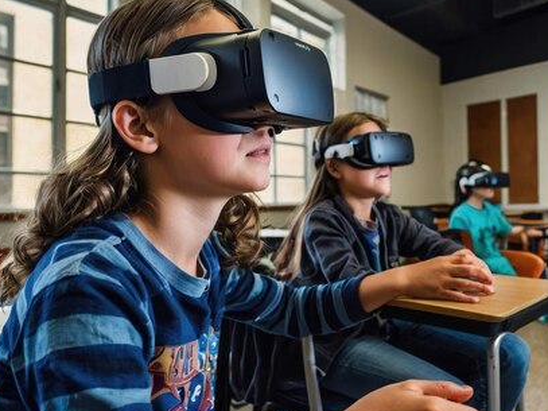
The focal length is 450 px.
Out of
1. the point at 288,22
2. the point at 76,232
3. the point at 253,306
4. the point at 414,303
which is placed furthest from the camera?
the point at 288,22

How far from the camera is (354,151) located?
1.42 m

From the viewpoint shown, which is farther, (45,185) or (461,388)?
(45,185)

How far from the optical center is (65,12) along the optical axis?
390cm

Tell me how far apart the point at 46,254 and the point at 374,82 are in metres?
7.17

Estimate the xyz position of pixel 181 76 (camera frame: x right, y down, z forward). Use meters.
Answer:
(-0.12, -0.16, 0.57)

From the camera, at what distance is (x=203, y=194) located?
651mm

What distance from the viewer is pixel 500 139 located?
7728 mm

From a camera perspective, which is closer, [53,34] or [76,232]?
[76,232]

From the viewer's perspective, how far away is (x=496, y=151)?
7.78 metres

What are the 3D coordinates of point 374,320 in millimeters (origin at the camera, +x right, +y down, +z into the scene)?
(314, 354, 1371)

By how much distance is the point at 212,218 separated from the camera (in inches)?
27.2

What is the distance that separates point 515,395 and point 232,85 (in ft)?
4.20

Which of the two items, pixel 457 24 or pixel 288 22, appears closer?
pixel 288 22

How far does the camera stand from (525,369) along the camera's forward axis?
132cm

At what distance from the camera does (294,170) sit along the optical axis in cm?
635

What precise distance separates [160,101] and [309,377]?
85cm

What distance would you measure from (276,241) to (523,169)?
20.0ft

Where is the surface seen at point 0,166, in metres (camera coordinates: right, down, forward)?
(-2.13, -0.31, 3.61)

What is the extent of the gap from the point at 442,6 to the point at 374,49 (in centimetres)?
116

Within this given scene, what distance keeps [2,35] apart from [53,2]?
511 mm

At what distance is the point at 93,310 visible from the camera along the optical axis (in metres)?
0.45

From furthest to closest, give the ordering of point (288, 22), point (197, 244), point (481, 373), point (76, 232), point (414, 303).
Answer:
point (288, 22)
point (481, 373)
point (414, 303)
point (197, 244)
point (76, 232)
